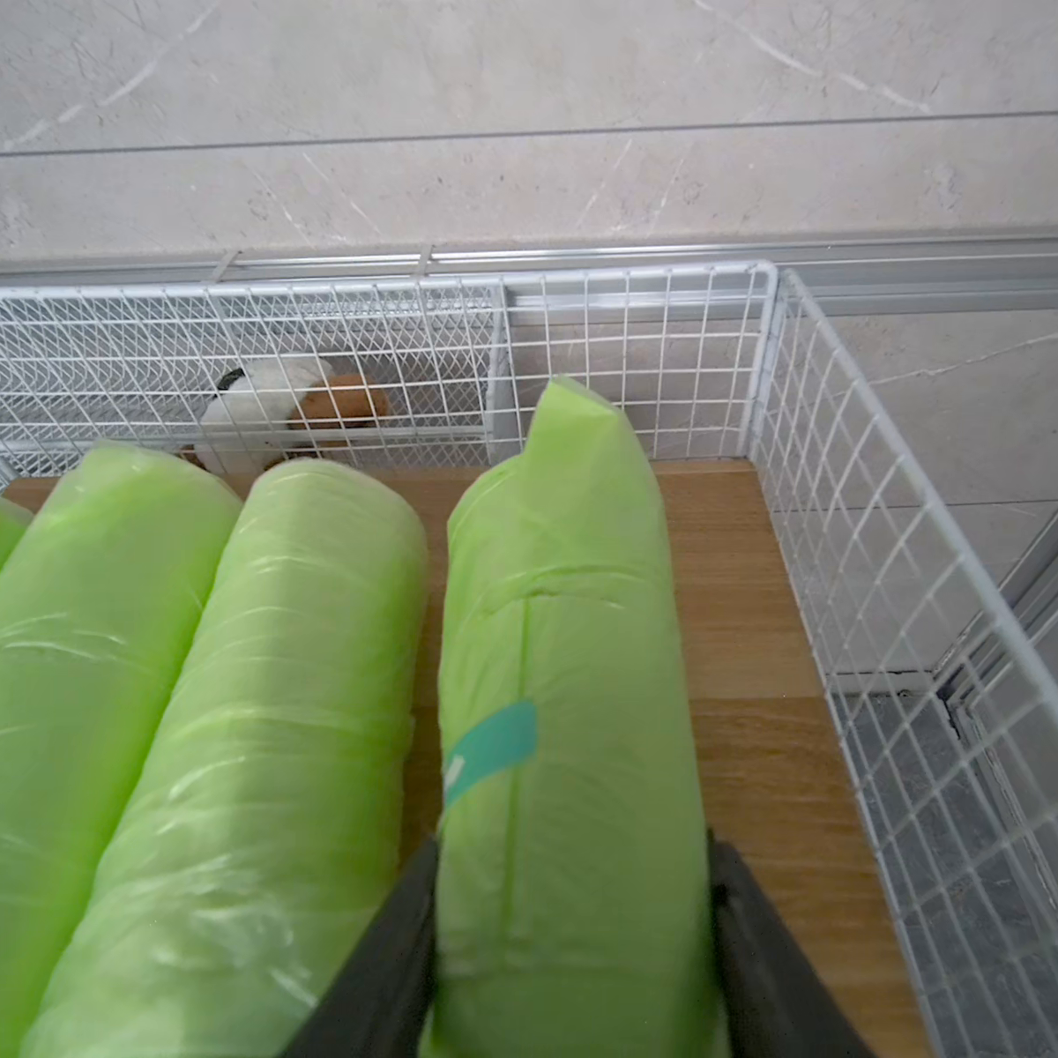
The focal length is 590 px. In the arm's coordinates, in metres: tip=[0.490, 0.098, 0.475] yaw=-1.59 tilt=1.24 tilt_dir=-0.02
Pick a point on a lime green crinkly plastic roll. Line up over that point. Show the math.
Lime green crinkly plastic roll: pixel (244, 875)
Where the gripper would land: (590, 868)
Gap right in the picture ≈ -0.056 m
Gap up in the picture ≈ 0.000 m
Picture right, in the arm's axes = (cos(yaw), sin(yaw)) = (cos(-1.59), sin(-1.59)) = (-0.019, -1.000)
Picture up, in the arm's axes = (-sin(yaw), cos(yaw)) = (1.000, -0.019)
Move = gap right · picture right + gap up · picture up = -0.056 · (-0.019, -1.000) + 0.000 · (1.000, -0.019) = (0.001, 0.056) m
New position = tip + move = (0.490, 0.098) + (0.001, 0.056) = (0.491, 0.154) m
Distance to move = √(0.001² + 0.056²) = 0.056 m
Lined up before the move (within 0.02 m)? 0.056 ≥ 0.02, so no
